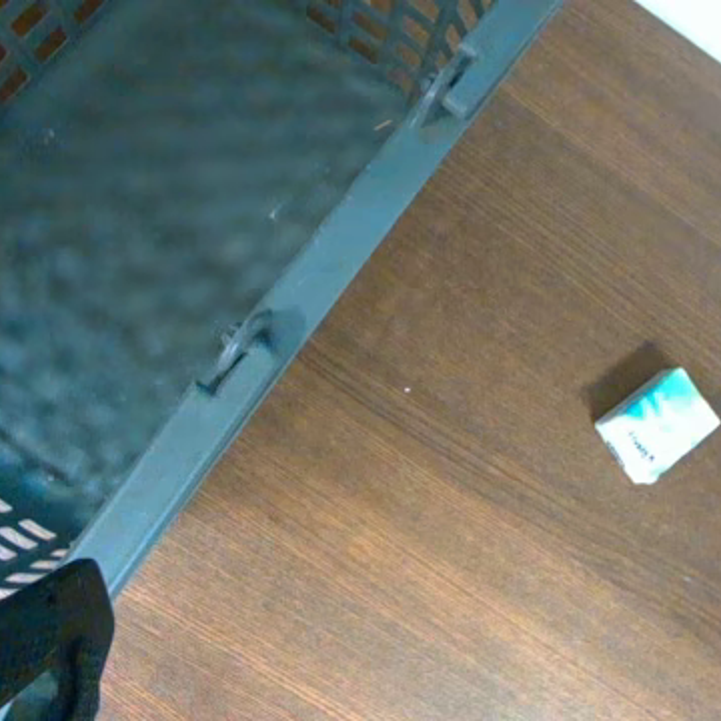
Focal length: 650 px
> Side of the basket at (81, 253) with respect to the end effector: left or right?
Left.
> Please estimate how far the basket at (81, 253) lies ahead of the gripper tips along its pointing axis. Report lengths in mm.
331mm.
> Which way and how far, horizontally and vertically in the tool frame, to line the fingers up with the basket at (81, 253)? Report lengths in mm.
Left: 228mm and down: 48mm.
